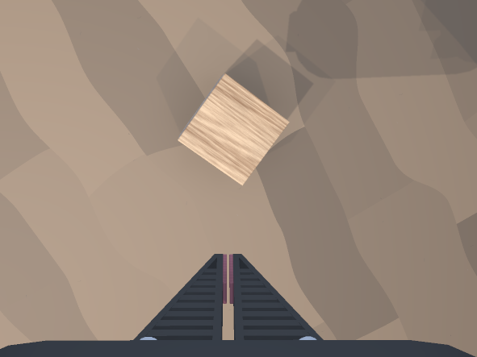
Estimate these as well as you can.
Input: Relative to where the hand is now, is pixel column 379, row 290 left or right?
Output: Right!
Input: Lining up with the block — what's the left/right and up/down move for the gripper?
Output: Go 0.3 cm right and 1.9 cm up.
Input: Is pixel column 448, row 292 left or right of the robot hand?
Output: That's right.
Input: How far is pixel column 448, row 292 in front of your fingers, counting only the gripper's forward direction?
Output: It's 16.3 cm.
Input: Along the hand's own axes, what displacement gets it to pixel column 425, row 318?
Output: To get to pixel column 425, row 318: 18.0 cm right, 16.8 cm down and 15.7 cm forward.
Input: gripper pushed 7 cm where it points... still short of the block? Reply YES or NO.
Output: YES
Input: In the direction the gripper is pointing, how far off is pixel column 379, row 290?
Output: 15.9 cm ahead.
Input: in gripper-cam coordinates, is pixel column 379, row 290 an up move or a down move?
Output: Looks like down.
